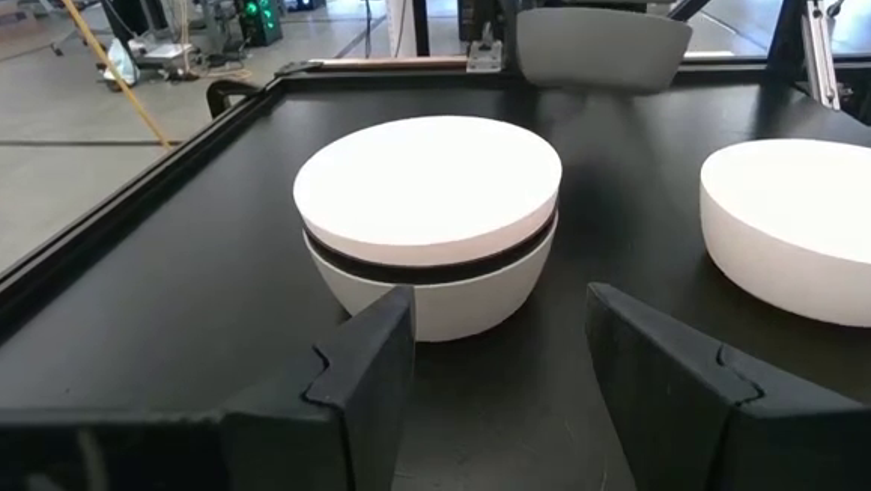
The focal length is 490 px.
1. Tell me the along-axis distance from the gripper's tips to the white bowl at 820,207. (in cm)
24.7
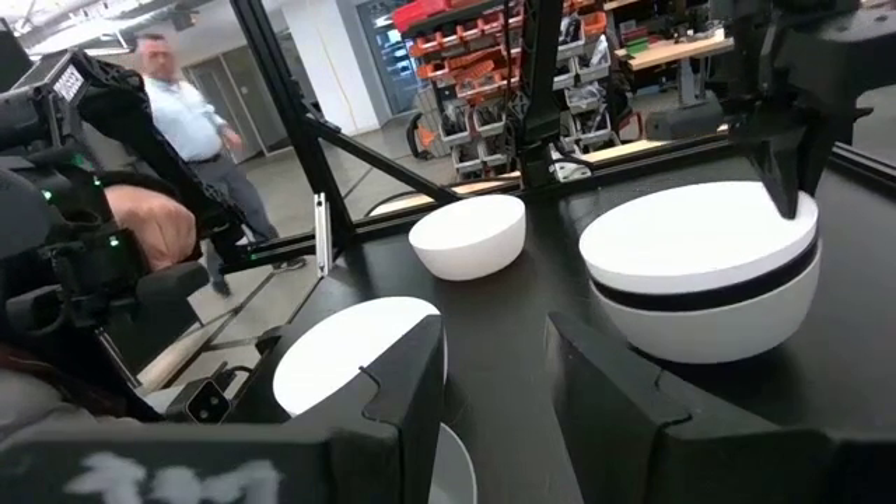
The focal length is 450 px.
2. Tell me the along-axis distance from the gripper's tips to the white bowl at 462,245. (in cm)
41.3
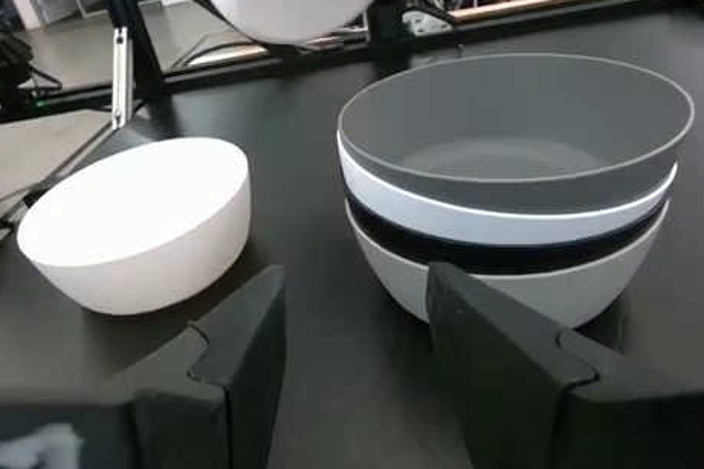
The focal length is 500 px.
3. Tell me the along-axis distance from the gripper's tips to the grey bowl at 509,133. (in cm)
20.4
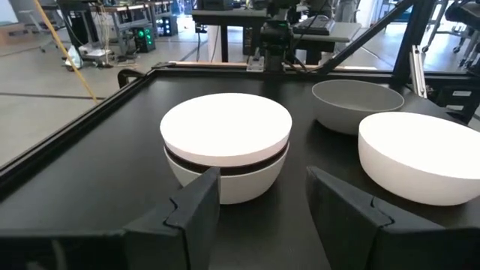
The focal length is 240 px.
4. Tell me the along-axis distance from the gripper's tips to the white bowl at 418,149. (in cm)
23.6
